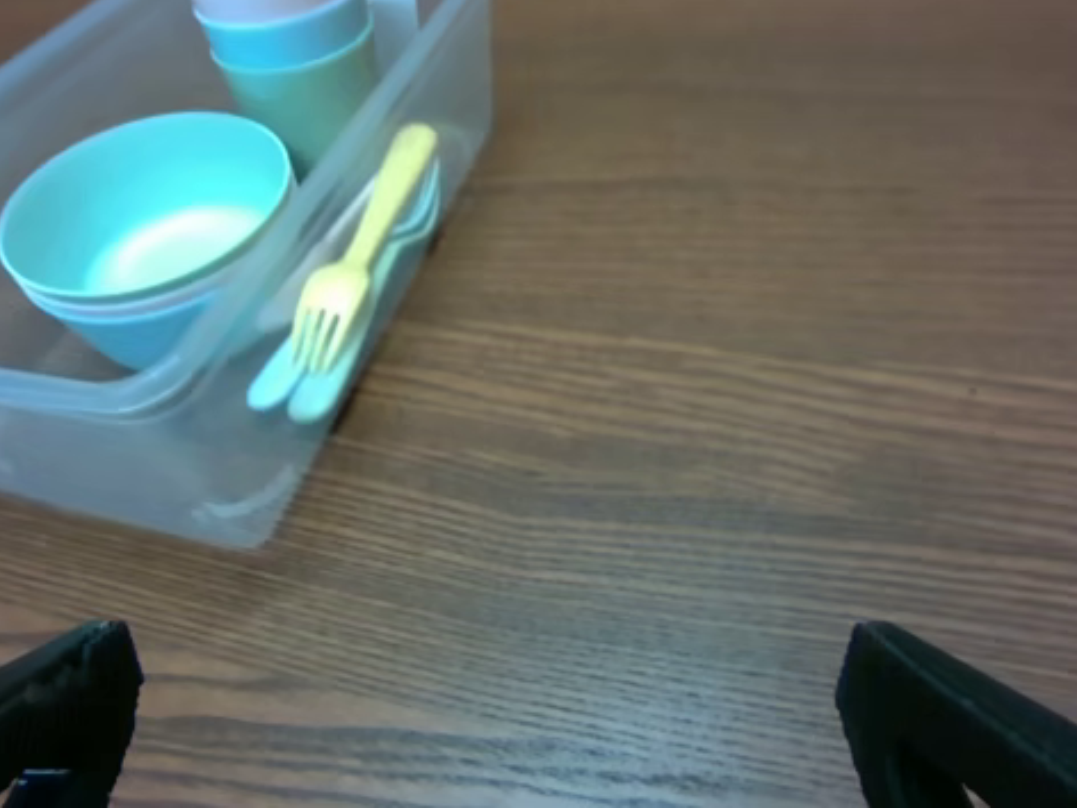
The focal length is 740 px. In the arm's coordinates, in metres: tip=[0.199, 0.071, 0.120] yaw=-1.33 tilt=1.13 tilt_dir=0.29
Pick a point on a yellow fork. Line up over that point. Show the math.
Yellow fork: pixel (352, 256)
Going straight down, the gripper lands: below the image
Offset right in the image ≈ -0.058 m
Offset up in the image ≈ 0.188 m
Image right, in the arm's axes = (cos(yaw), sin(yaw)) = (cos(-1.33), sin(-1.33)) = (0.238, -0.971)
Image up, in the arm's axes = (-sin(yaw), cos(yaw)) = (0.971, 0.238)
Move = offset right × image right + offset up × image up = -0.058 × (0.238, -0.971) + 0.188 × (0.971, 0.238) = (0.169, 0.101) m
Target = tip + move = (0.199, 0.071) + (0.169, 0.101) = (0.368, 0.172) m
Length of the move = √(0.169² + 0.101²) = 0.197 m
Already lined up (within 0.02 m)? 0.197 ≥ 0.02, so no
